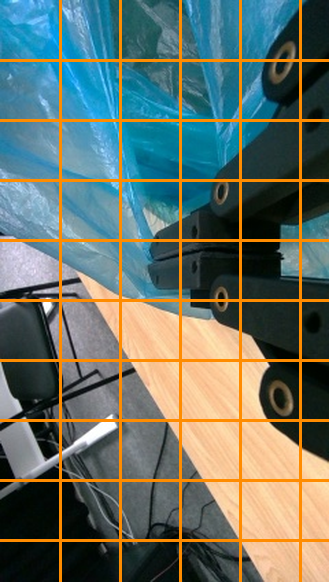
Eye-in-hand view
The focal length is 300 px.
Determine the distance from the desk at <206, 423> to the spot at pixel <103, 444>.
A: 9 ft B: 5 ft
B
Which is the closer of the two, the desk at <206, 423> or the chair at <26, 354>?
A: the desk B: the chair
A
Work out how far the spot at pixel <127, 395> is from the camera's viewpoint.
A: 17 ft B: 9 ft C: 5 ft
C
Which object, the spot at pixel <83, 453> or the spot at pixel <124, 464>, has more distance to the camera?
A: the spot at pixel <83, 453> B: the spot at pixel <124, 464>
A
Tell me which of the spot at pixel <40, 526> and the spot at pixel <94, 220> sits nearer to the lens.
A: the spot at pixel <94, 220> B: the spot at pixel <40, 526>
A
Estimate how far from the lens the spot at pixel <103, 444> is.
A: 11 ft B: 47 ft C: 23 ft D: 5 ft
D
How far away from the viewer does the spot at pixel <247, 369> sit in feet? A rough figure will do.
1 ft.
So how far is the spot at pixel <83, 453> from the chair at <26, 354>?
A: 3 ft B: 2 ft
A
